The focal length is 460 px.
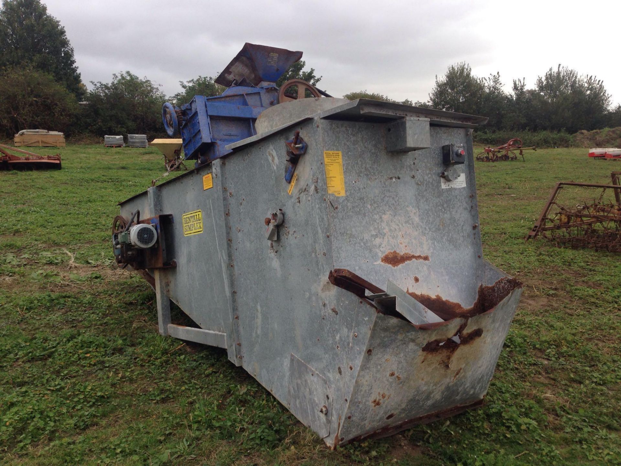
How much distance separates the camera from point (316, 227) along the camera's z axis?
241 centimetres

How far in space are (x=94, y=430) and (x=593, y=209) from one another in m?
8.08

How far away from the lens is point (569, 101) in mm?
37781

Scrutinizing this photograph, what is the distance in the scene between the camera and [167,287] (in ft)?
14.8

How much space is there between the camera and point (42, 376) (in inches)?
138

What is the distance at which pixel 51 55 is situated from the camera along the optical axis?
3578cm

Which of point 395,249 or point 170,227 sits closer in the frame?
point 395,249

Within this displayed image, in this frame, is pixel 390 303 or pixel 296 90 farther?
pixel 296 90

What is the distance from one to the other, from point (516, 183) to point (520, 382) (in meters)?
12.6

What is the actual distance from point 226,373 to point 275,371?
83 centimetres

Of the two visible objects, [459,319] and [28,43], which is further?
[28,43]

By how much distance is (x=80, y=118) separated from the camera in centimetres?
2791

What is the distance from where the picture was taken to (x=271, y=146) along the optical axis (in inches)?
107

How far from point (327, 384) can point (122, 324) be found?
2987mm

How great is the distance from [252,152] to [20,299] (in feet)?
12.0

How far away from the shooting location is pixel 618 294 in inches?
209

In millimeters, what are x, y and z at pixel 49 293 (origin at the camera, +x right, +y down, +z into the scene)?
(-2951, 684, 5207)

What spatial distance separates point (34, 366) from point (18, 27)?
136 feet

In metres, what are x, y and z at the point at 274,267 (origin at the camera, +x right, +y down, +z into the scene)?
(-0.22, 0.21, 2.83)

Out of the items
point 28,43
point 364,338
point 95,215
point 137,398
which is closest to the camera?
point 364,338

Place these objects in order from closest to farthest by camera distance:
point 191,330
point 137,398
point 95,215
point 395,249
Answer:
1. point 395,249
2. point 137,398
3. point 191,330
4. point 95,215

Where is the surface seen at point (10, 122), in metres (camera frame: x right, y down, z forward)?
(-15.98, -5.90, 24.58)

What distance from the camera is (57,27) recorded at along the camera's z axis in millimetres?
36875
